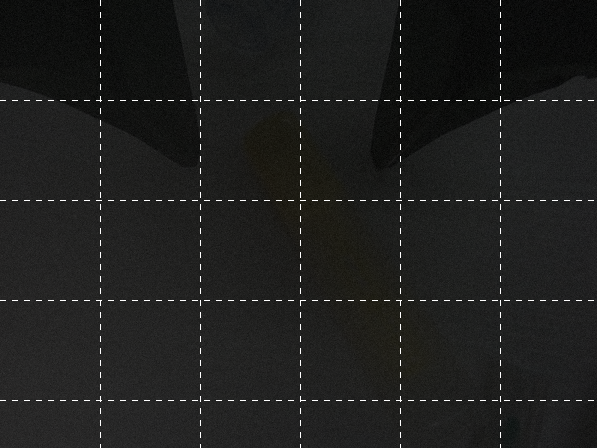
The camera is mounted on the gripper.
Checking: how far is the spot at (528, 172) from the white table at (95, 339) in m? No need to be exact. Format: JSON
{"estimate_m": 0.16}
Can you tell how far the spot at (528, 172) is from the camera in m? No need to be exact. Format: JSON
{"estimate_m": 0.14}
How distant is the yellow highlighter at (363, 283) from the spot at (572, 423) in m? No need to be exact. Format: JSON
{"estimate_m": 0.07}
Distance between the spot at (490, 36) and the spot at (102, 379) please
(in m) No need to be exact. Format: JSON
{"estimate_m": 0.15}
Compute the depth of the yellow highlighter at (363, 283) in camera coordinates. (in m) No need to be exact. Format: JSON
{"estimate_m": 0.13}
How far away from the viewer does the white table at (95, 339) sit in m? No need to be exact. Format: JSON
{"estimate_m": 0.14}
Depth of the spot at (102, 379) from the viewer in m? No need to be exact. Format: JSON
{"estimate_m": 0.14}
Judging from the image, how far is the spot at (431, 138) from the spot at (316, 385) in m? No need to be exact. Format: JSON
{"estimate_m": 0.08}
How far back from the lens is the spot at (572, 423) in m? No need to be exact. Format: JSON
{"estimate_m": 0.11}
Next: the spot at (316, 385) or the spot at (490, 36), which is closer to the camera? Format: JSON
{"estimate": "spot at (490, 36)"}
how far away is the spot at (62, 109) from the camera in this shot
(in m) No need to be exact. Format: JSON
{"estimate_m": 0.18}
